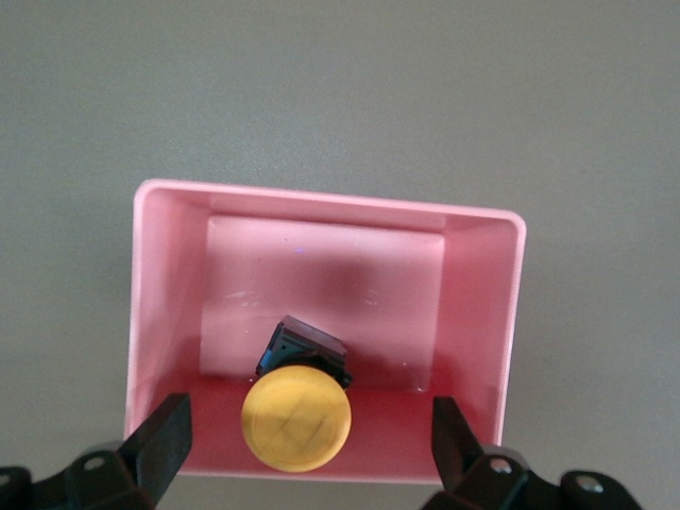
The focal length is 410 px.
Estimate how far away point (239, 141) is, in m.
0.214
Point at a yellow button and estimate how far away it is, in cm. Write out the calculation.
Position in the image: (295, 414)
Edge pixels: (241, 419), (350, 419)
Apparent size = 350 - 241 = 109 px
Physical size ≈ 3.8 cm
Depth = focal length * physical size / apparent size = 410 * 3.8 / 109 = 14.3 cm
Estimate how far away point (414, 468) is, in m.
0.167
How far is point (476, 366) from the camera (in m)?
0.181
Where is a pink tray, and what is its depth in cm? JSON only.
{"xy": [411, 282], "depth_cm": 22.5}
